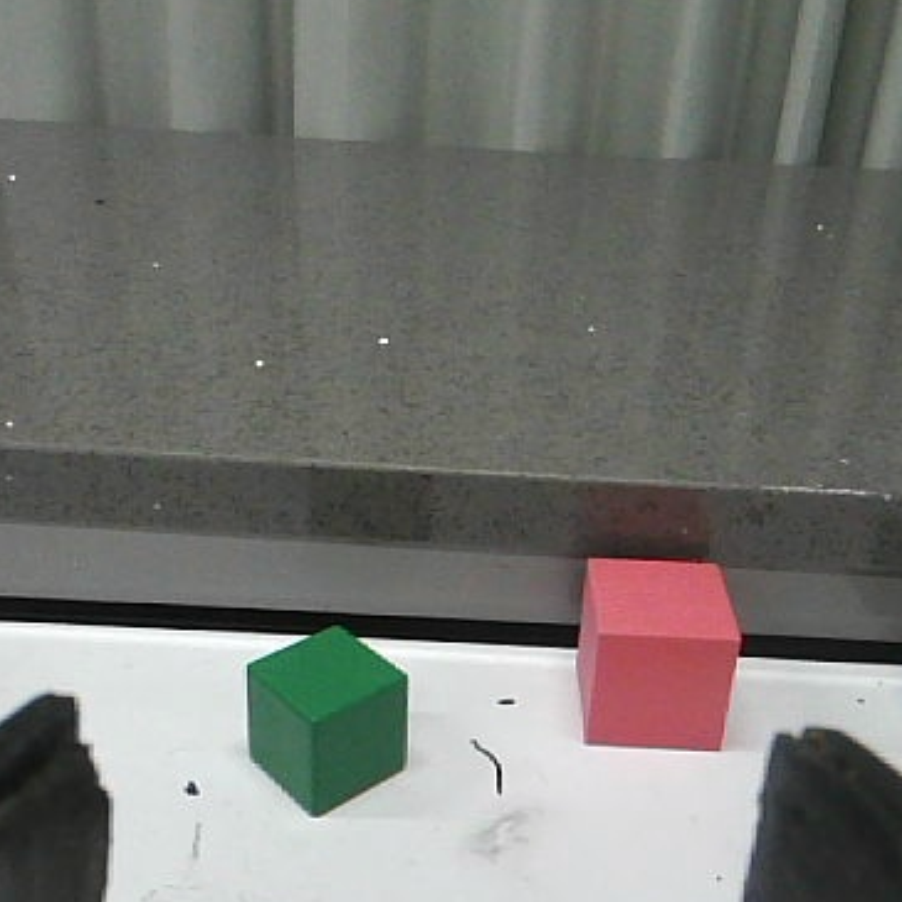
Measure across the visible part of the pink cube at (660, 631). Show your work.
Physical size: about 8.0 cm
Endpoints: (656, 744), (663, 561)
Size in the image = sqrt((663 - 656)^2 + (744 - 561)^2) = 183 px
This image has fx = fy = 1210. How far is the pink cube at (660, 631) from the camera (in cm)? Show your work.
Depth = focal length * physical size / size in the image = 1210 * 8.0 / 183 = 52.9 cm
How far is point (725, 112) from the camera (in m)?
1.113
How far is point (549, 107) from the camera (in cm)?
108.5
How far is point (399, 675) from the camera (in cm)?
48.3
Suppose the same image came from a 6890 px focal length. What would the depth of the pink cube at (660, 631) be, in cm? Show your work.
Depth = focal length * physical size / size in the image = 6890 * 8.0 / 183 = 301.2 cm
